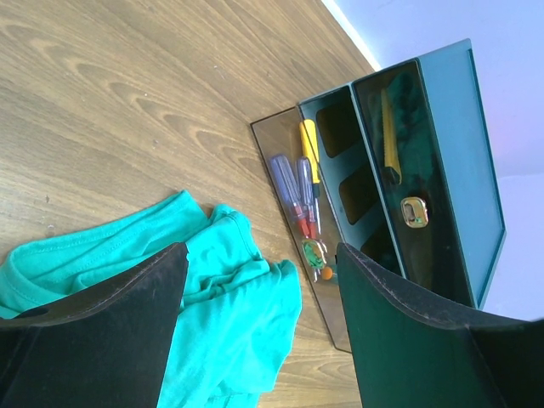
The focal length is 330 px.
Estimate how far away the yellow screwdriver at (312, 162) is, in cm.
43.8
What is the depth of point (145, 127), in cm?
29.3
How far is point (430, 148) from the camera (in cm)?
36.1
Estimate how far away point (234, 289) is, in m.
0.298
